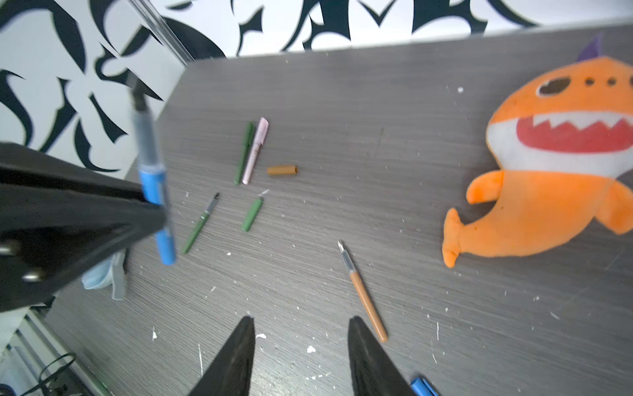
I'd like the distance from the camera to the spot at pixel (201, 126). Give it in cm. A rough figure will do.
54cm
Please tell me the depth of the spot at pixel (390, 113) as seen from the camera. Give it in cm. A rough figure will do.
38cm
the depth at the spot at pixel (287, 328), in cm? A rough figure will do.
31cm
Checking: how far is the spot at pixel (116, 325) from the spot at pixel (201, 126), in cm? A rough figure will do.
42cm
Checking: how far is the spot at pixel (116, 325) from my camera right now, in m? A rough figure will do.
0.41m
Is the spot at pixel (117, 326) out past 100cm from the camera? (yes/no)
no
